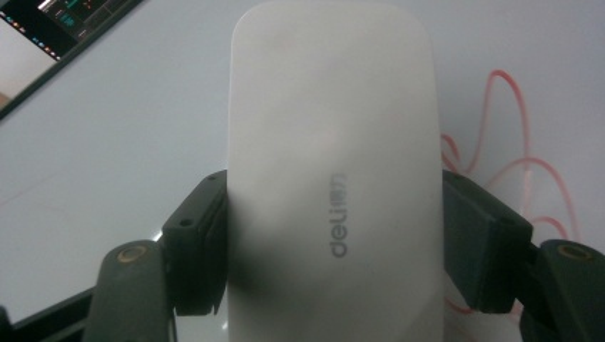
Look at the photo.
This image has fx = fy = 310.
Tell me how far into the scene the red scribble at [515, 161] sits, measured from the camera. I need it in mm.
120 mm
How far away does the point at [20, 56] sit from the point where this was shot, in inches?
71.6 in
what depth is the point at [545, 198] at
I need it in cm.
11.9 cm
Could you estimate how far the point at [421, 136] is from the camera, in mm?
88 mm
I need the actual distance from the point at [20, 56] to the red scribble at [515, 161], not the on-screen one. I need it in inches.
99.6 in
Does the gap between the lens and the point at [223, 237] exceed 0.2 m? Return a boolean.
false
